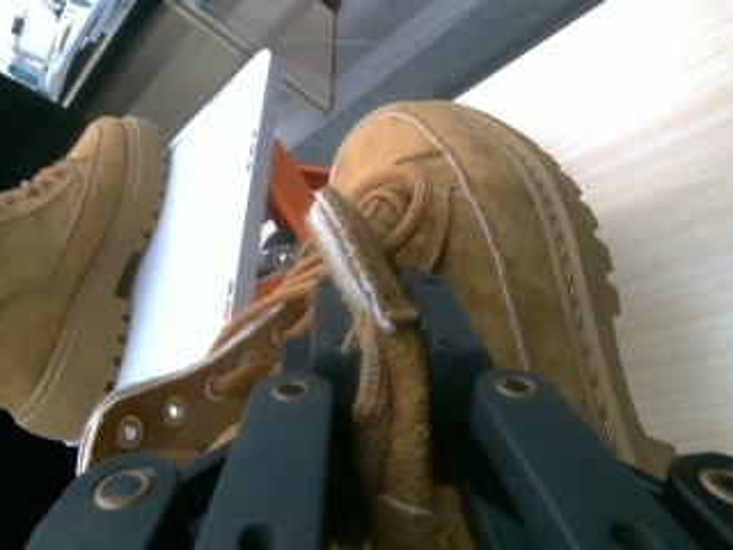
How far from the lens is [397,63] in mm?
1691

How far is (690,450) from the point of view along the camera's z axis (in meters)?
0.247

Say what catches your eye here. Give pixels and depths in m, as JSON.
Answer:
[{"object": "tan suede boot", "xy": [454, 241], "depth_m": 0.154}]

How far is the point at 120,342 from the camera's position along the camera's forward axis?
35.6 centimetres

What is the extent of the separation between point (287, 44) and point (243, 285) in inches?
69.51

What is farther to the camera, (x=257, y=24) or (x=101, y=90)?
(x=257, y=24)

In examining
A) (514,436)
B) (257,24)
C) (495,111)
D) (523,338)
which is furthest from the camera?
(257,24)

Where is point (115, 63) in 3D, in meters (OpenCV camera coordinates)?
(-0.578, -0.489, 1.102)

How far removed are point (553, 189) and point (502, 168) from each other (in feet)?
0.056

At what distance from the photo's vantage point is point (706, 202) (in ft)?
0.926

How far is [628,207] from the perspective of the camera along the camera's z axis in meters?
0.313

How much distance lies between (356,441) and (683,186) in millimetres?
292

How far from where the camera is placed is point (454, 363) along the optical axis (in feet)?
0.266

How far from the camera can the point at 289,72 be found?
5.923 feet

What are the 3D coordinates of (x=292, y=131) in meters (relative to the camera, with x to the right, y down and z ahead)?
(-0.313, -0.597, 2.060)

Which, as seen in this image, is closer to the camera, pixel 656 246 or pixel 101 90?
pixel 656 246

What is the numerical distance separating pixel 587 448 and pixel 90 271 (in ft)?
1.219

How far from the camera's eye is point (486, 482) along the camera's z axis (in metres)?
0.073
